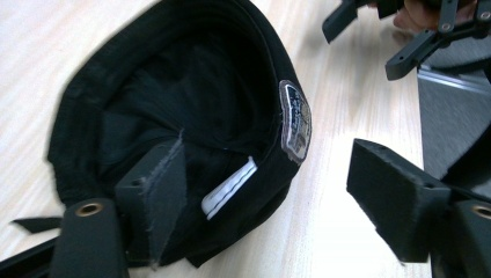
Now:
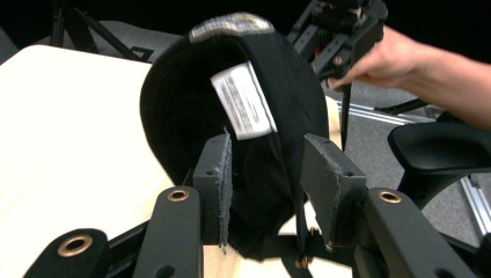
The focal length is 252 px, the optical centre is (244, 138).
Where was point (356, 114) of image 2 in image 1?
hidden
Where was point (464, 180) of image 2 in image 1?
out of view
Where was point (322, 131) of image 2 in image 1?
moved
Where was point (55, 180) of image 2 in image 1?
[39, 83]
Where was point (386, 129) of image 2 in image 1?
[442, 91]
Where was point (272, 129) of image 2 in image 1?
moved
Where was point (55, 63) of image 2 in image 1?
out of view
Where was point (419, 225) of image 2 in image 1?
on the gripper
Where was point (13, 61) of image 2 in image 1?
out of view
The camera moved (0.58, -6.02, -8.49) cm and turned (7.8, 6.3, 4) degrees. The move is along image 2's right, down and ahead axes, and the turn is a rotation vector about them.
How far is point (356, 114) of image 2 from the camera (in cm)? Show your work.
Match in image 1: hidden, so can't triangulate
Depth by eye ~ 142.7 cm
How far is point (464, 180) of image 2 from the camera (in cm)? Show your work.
Match in image 1: out of view, so can't triangulate
Depth by eye ~ 124.0 cm
